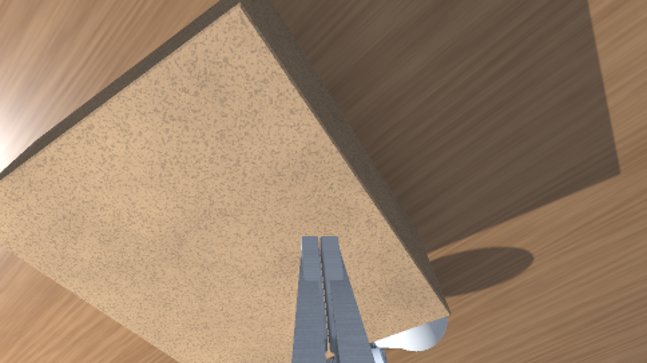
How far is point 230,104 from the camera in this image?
0.12 metres

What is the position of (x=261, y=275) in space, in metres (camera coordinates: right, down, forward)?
(-0.029, 0.043, 0.175)

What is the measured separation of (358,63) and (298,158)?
0.07 meters

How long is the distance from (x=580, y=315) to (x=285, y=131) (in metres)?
0.31

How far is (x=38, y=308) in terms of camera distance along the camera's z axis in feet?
0.89

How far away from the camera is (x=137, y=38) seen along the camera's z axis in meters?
0.17

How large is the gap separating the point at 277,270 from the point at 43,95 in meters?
0.14

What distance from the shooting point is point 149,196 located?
0.14 metres

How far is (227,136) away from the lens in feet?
0.43

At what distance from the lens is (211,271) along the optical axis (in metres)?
0.17

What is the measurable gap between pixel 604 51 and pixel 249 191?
180 mm

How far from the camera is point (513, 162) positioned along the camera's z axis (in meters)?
0.23

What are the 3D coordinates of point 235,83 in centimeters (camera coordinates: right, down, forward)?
(-2.9, -3.2, 12.0)

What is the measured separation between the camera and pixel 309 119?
0.13m
